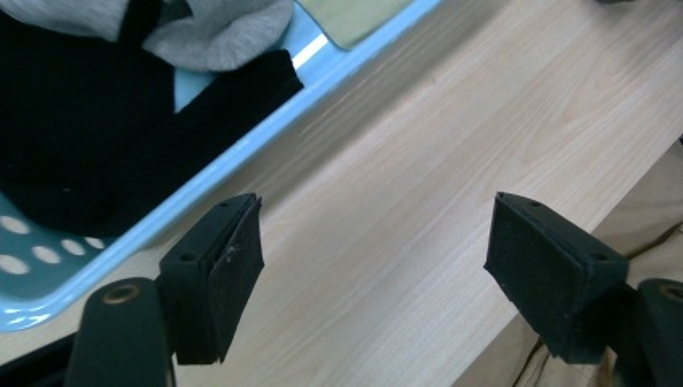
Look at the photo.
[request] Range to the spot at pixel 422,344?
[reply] 21.3 centimetres.
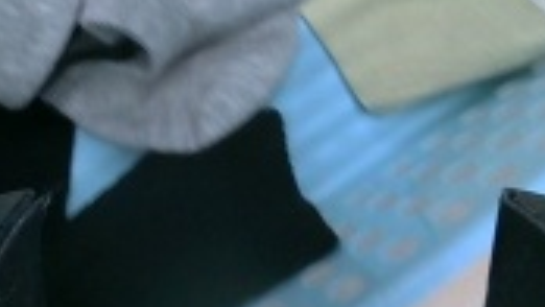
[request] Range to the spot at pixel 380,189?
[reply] 19.7 centimetres.
